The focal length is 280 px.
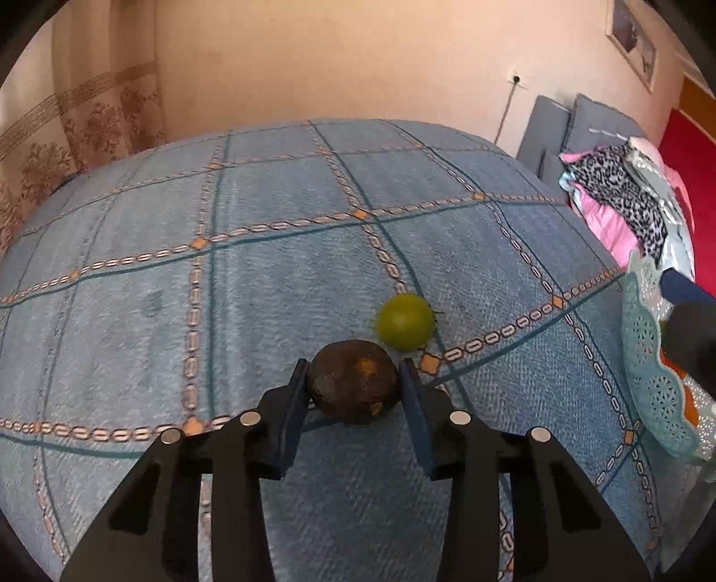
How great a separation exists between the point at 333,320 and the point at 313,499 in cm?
9.4

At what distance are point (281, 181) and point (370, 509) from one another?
254mm

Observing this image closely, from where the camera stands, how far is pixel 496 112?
3.287ft

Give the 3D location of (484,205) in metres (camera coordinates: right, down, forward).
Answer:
(0.127, -0.088, 0.238)

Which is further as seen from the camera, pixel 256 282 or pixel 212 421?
pixel 256 282

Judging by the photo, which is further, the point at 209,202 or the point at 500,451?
the point at 209,202

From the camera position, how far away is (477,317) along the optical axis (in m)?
0.162

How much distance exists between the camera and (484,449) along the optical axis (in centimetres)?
6.2

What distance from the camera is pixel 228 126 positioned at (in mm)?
817

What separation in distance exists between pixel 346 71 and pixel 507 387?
3.585 feet

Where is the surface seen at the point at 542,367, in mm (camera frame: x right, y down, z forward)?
(119, 46, 141)

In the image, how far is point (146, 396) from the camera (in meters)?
0.106

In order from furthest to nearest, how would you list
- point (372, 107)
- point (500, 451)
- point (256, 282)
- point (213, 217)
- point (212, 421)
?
1. point (372, 107)
2. point (213, 217)
3. point (256, 282)
4. point (212, 421)
5. point (500, 451)

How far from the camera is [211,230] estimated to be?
0.185m

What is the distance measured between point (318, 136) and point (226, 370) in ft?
1.039

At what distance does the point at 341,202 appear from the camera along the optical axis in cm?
21.9

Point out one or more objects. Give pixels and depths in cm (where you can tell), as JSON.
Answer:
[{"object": "green round fruit", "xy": [407, 322], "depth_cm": 13.1}, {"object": "basket", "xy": [649, 357]}, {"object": "dark brown round fruit", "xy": [354, 380], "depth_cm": 10.2}, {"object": "blue checked bedspread", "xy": [269, 278], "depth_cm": 16.4}]

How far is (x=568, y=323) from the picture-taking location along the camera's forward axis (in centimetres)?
16.2
